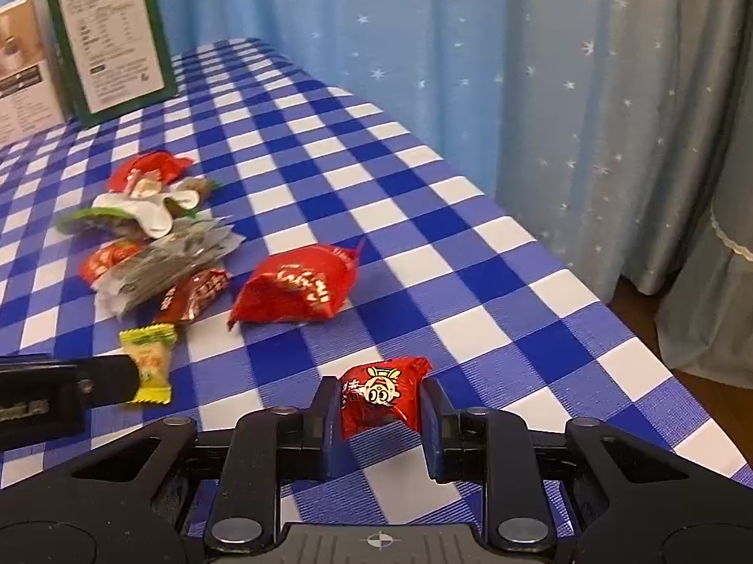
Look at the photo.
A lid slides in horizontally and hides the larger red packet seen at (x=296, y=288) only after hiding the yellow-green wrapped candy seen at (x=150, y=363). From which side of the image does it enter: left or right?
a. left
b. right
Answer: a.
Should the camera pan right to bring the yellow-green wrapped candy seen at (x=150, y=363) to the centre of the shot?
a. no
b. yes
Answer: a.
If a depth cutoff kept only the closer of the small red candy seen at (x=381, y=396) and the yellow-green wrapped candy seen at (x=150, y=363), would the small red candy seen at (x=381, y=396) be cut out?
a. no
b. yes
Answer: a.
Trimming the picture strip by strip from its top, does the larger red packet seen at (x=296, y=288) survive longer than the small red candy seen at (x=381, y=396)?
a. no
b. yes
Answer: a.
